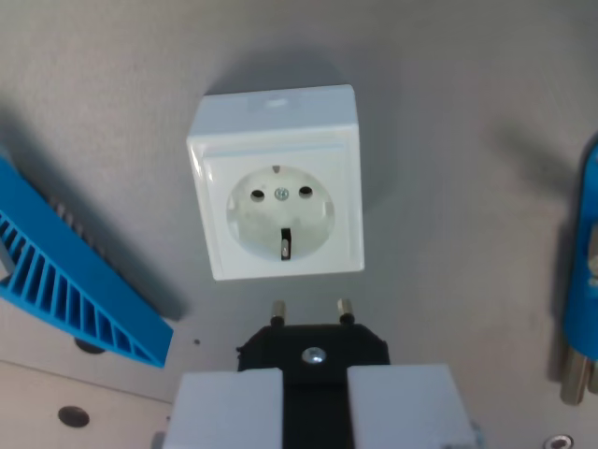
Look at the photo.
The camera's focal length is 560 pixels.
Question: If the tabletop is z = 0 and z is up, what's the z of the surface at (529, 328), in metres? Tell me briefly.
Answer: Its height is 0.000 meters.

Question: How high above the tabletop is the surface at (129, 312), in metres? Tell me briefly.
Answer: It's 0.022 meters up.

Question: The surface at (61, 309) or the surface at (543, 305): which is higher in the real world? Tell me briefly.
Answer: The surface at (61, 309) is higher.

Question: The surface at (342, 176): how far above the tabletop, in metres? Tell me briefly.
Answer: It's 0.049 meters up.

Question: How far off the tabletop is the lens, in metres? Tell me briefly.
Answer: It's 0.233 meters up.

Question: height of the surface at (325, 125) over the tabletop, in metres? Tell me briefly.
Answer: Its height is 0.046 meters.

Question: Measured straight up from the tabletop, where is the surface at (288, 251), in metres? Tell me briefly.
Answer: Its height is 0.047 meters.

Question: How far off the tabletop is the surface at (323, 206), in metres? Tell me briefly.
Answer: Its height is 0.039 meters.

